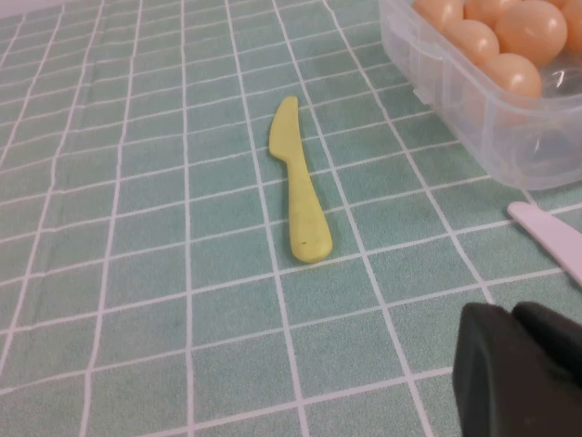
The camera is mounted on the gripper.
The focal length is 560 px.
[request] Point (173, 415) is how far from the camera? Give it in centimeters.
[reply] around 24 cm
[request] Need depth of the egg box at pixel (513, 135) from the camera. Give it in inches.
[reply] around 11 in
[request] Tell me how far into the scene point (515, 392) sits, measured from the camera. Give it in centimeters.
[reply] around 8 cm
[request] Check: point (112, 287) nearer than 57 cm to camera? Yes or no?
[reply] yes
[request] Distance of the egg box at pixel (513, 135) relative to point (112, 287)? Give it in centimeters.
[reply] around 22 cm
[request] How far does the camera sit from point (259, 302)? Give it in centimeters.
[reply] around 28 cm
